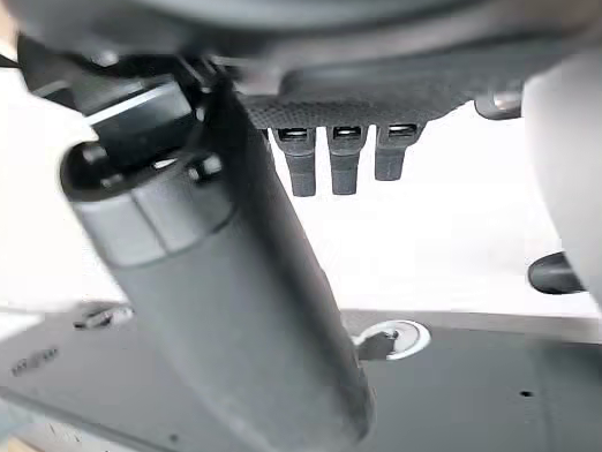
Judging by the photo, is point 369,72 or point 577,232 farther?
point 577,232

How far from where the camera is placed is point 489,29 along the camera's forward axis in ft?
0.16

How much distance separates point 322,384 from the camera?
0.07 meters

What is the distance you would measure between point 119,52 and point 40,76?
1.5cm

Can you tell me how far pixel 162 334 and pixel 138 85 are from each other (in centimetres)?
4.1

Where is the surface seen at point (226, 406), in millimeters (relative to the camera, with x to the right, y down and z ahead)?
(-15, 36, 69)

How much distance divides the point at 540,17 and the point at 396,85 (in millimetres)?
22

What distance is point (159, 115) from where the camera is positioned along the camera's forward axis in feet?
0.17

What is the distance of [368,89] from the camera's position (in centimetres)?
6.4

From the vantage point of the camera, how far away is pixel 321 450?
0.08m

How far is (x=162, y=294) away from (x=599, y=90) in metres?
0.11

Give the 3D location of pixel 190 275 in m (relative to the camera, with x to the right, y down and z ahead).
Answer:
(-0.017, 0.008, 0.054)

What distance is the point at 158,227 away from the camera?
0.164ft

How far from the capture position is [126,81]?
0.05 metres

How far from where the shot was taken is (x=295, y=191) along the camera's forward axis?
7.67 inches

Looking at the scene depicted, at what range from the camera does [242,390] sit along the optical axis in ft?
0.22

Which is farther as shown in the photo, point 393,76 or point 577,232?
point 577,232

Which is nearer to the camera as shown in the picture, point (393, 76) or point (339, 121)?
point (393, 76)

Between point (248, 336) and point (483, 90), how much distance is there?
64 millimetres

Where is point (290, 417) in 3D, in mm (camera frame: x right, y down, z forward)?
(-2, 40, 72)

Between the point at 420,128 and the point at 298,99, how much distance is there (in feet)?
0.26
